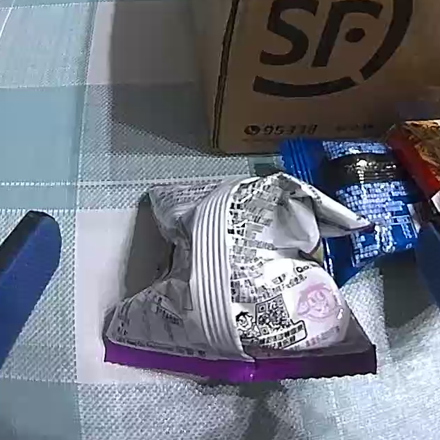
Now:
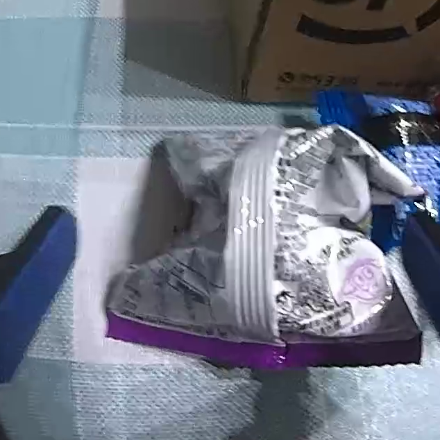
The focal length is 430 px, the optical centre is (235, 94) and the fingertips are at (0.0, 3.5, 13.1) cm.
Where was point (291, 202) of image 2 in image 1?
[246, 238]
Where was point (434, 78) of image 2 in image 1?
[389, 119]
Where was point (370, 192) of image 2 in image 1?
[319, 227]
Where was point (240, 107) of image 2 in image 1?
[214, 159]
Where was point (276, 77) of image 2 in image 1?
[242, 130]
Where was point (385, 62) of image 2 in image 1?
[339, 110]
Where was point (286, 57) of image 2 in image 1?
[248, 113]
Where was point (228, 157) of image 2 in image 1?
[195, 204]
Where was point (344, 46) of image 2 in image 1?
[297, 100]
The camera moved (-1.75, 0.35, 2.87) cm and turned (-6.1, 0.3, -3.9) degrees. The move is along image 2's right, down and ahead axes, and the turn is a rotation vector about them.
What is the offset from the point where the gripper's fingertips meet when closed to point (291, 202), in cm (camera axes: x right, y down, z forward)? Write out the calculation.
Match in image 1: (246, 238)
Lens distortion: small
Without the rotation = (246, 238) rotated by (6.1, -0.3, 3.9) degrees = (235, 189)
Parallax in x = 235 − 291 = -56 px
Pixels from centre = 235 − 235 = 0 px
Depth = (focal length × move right − pixels from centre × move ahead) / parallax = (430 × (-1.75) − 0 × 2.87) / (-56) = (-752.5 − 0) / (-56) = -752.5 / (-56) = 13.4 cm
Right of the camera = (x − centre x) × depth / focal length = (291 − 235) × 13.4 / 430 = 1.7 cm
Down from the camera = (y − centre y) × depth / focal length = (202 − 94) × 13.4 / 430 = 3.4 cm
Offset = (right, down, depth) − fingertips = (1.7, 3.4, 13.4) − (0.0, 3.5, 13.1) = (1.7, -0.1, 0.3) cm
Between the fingers? yes
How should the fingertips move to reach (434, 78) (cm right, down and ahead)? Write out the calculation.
Match in image 1: (389, 119)
Lens distortion: too large to triangulate
Depth by eye ≈ 21.6 cm
Right of the camera ≈ 10.8 cm
Down from the camera ≈ -0.9 cm
Offset = (right, down, depth) − fingertips = (10.8, -0.9, 21.6) − (0.0, 3.5, 13.1) = (10.8, -4.4, 8.5) cm
Between the fingers? no
